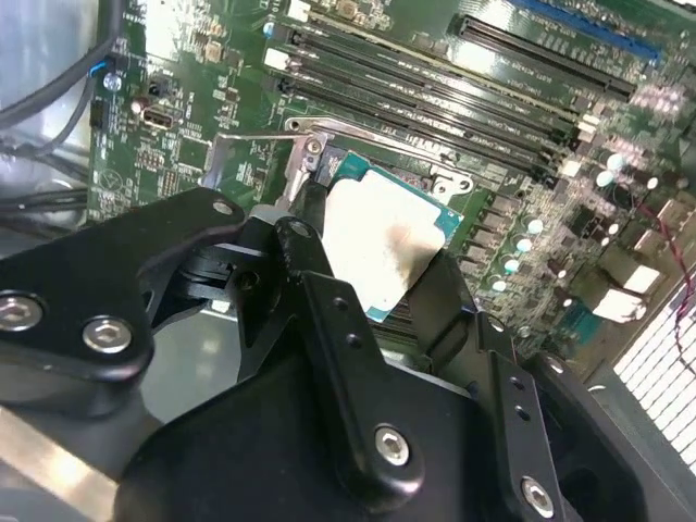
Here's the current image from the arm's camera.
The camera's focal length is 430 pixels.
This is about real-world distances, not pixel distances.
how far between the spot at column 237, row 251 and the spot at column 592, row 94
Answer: 197 millimetres.
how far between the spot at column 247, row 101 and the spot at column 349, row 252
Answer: 110 millimetres.
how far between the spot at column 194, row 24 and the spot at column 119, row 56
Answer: 40 millimetres.
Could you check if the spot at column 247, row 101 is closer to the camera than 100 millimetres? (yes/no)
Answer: No.
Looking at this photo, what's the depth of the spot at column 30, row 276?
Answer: 63 millimetres.
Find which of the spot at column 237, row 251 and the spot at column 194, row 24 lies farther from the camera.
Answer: The spot at column 194, row 24.
